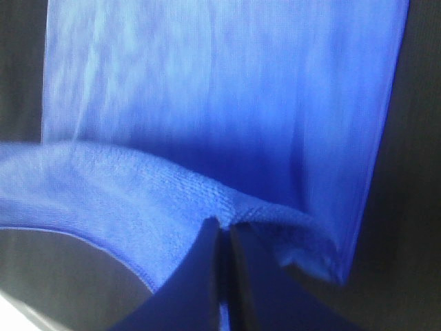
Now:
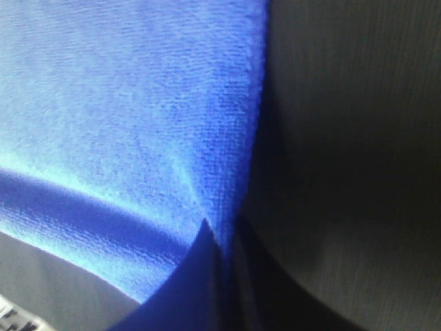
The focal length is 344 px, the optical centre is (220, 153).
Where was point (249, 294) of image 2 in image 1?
on the gripper
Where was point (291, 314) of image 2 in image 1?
on the gripper
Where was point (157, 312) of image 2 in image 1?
on the gripper
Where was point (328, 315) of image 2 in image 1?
on the gripper
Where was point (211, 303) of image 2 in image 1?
on the gripper
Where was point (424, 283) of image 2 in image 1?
out of view
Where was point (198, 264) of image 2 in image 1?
on the gripper
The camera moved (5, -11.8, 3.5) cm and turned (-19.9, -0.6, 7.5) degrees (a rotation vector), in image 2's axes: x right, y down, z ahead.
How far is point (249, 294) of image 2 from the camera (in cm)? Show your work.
Match in image 1: it moves with the camera, so can't triangulate
Estimated depth ≈ 7.4 cm
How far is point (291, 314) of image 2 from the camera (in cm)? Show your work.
Match in image 1: it moves with the camera, so can't triangulate
Estimated depth ≈ 6.5 cm
